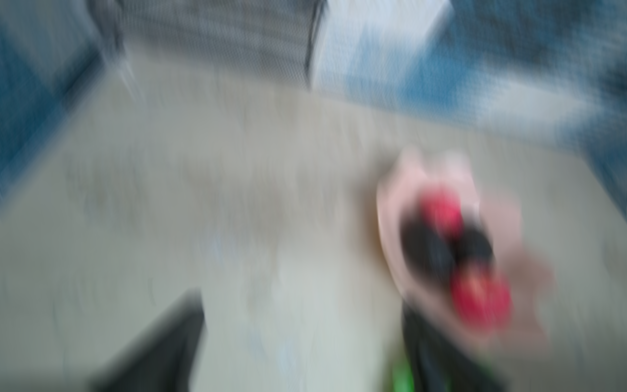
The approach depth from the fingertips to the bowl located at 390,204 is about 22.0 centimetres.
